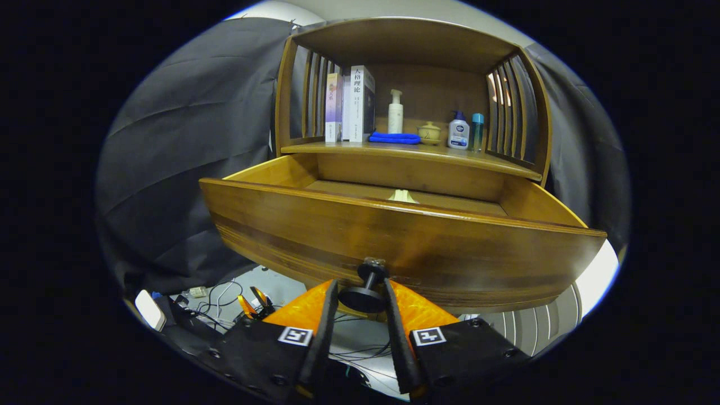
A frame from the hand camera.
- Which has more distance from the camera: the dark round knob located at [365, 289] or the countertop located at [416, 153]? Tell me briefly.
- My answer is the countertop.
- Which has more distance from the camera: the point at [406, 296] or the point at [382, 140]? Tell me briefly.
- My answer is the point at [382, 140].
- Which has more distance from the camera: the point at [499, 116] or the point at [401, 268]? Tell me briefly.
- My answer is the point at [499, 116].
